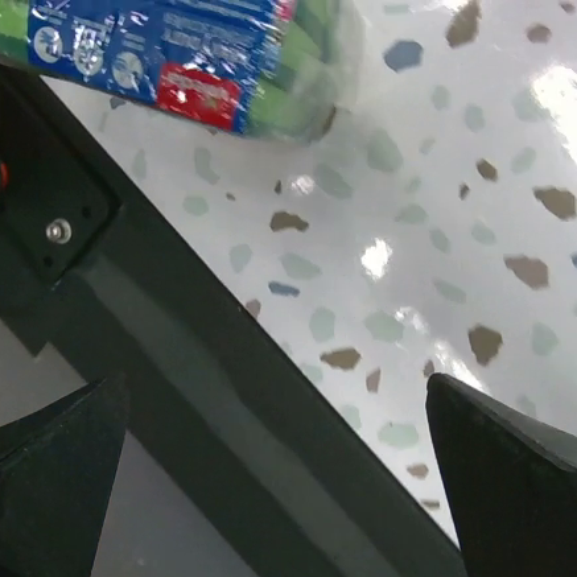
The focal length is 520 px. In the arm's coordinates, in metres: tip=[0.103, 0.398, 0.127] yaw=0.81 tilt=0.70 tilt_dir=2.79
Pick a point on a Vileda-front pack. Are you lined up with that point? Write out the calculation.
Vileda-front pack: at (266, 69)
Going straight down, the gripper lands at: (352, 307)
Gap right in the image ≈ -0.015 m
Gap up in the image ≈ 0.092 m
Image right, in the arm's axes = (cos(yaw), sin(yaw)) = (cos(0.81), sin(0.81)) = (0.689, 0.724)
Image up, in the arm's axes = (-sin(yaw), cos(yaw)) = (-0.724, 0.689)
Move = gap right · image right + gap up · image up = -0.015 · (0.689, 0.724) + 0.092 · (-0.724, 0.689) = (-0.077, 0.053) m
Goal = tip + move = (0.103, 0.398) + (-0.077, 0.053) = (0.026, 0.451) m
Length of the move = √((-0.077)² + 0.053²) = 0.093 m
Lined up (within 0.02 m)? 0.093 ≥ 0.02, so no
